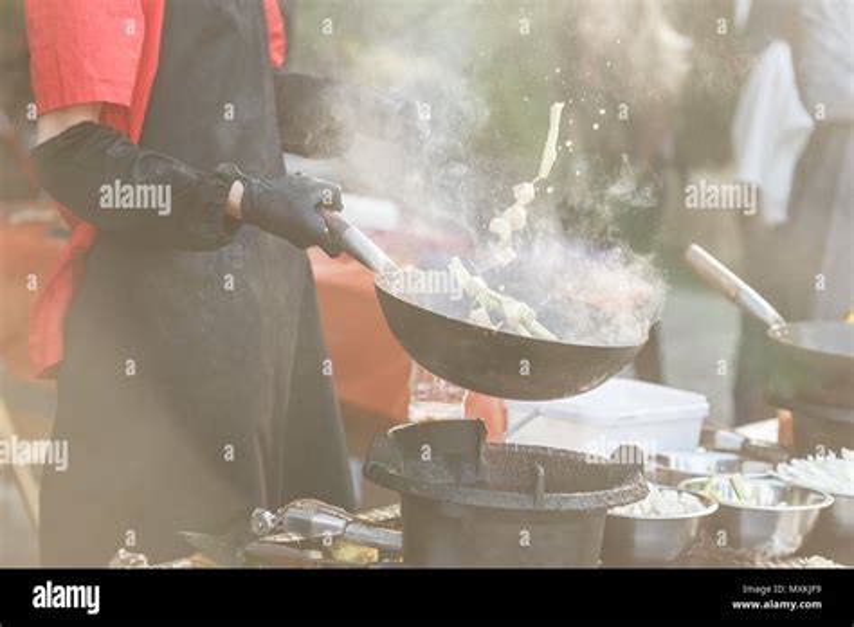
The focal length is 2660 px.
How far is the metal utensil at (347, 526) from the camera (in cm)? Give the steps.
Endpoints: (278, 515), (402, 536)
True size ~ 20.0 cm
Size in pixels = sqrt((402 - 278)**2 + (536 - 515)**2) = 126 px
Distance = focal length * true size / size in pixels = 2660 * 20.0 / 126 = 422.2 cm
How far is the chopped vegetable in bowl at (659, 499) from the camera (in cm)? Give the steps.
Endpoints: (615, 508), (709, 508)
True size ~ 15.4 cm
Size in pixels = 709 - 615 = 94 px
Distance = focal length * true size / size in pixels = 2660 * 15.4 / 94 = 435.8 cm
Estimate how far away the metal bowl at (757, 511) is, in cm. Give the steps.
Endpoints: (679, 484), (818, 518)
True size ~ 23.5 cm
Size in pixels = sqrt((818 - 679)**2 + (518 - 484)**2) = 143 px
Distance = focal length * true size / size in pixels = 2660 * 23.5 / 143 = 437.1 cm
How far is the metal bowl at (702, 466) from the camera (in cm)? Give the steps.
Endpoints: (647, 471), (772, 464)
True size ~ 24.1 cm
Size in pixels = sqrt((772 - 647)**2 + (471 - 464)**2) = 125 px
Distance = focal length * true size / size in pixels = 2660 * 24.1 / 125 = 512.8 cm
